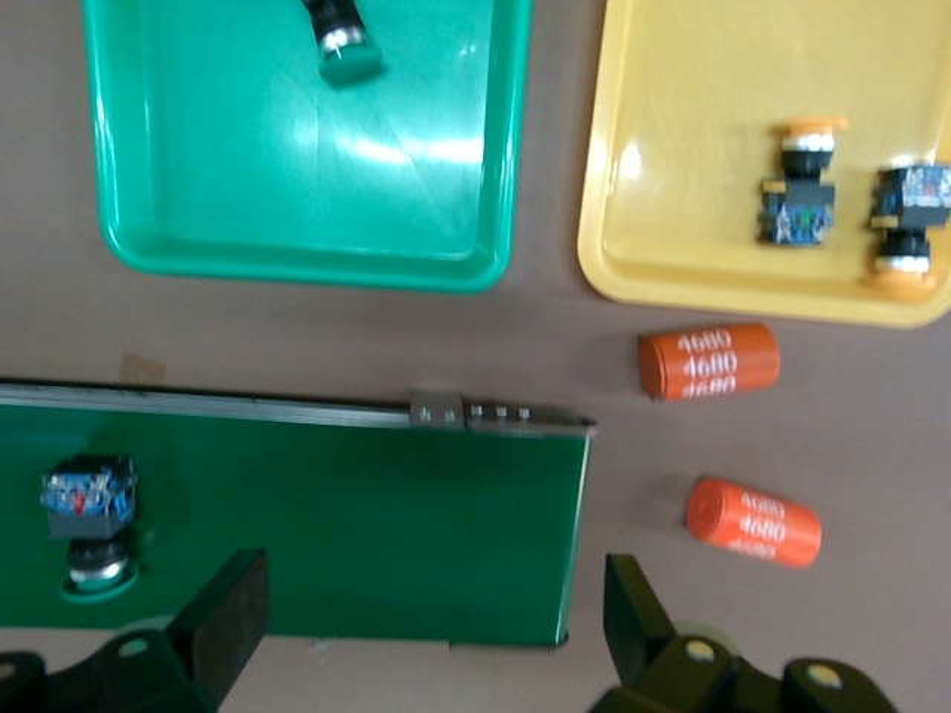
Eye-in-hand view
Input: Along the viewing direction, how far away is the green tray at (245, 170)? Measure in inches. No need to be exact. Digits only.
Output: 14
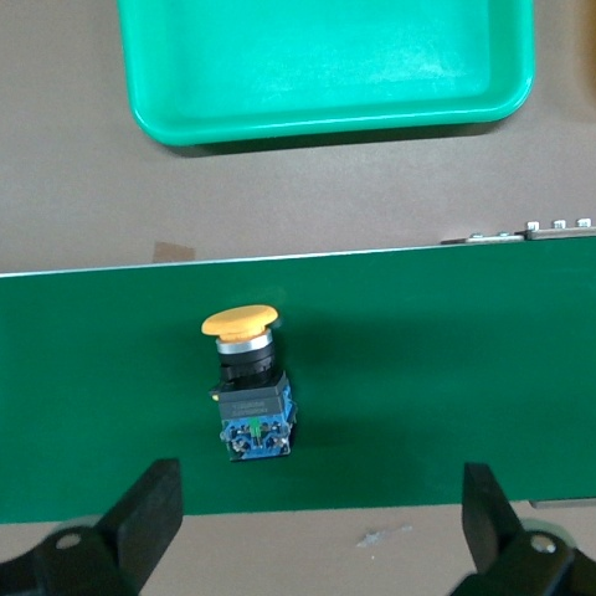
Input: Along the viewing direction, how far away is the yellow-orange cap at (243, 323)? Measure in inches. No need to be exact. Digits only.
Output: 10
